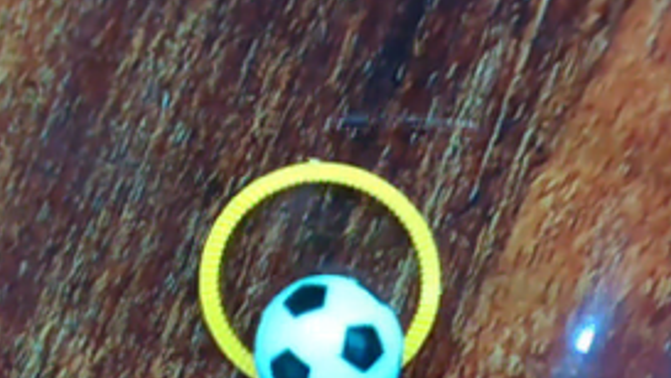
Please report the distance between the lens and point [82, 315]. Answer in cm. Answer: 28.1cm
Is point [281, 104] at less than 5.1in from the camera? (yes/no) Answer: No
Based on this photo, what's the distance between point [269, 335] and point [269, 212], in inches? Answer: 1.5in
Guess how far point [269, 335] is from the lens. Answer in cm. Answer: 25.2cm
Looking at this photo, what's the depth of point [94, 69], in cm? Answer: 27.9cm
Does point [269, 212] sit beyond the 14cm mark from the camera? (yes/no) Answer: Yes
